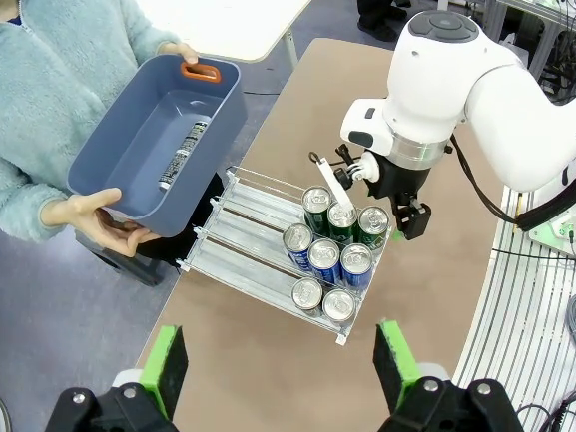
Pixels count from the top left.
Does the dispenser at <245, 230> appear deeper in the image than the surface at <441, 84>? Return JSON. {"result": true}
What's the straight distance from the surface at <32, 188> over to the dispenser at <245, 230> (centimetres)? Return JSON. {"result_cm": 44}
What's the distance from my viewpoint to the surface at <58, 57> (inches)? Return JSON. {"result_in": 18}
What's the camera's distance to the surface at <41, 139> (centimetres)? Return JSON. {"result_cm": 50}
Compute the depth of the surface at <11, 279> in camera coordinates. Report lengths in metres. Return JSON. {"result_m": 1.90}
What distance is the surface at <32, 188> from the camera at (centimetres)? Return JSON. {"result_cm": 51}
